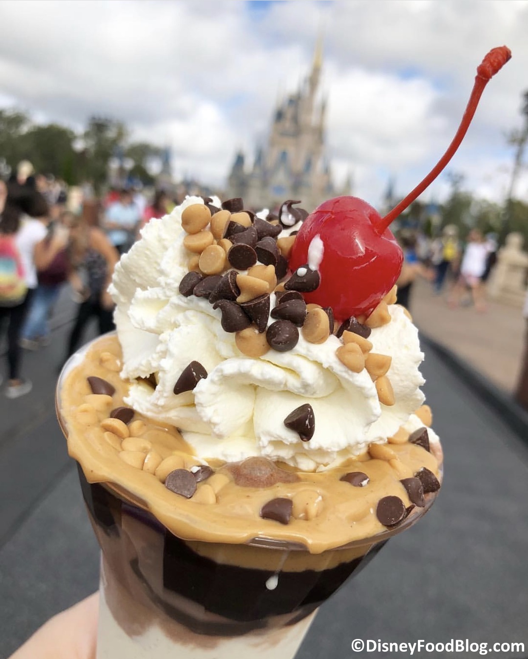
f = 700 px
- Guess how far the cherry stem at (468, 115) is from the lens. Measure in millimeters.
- Roughly 141 millimeters.
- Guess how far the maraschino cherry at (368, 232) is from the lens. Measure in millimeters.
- Roughly 154 millimeters.
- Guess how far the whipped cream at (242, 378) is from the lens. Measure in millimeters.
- Roughly 147 millimeters.
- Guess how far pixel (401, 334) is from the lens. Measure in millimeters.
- Roughly 161 millimeters.
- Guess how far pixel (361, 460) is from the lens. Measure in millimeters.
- Roughly 157 millimeters.
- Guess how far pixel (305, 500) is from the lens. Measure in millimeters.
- Roughly 136 millimeters.
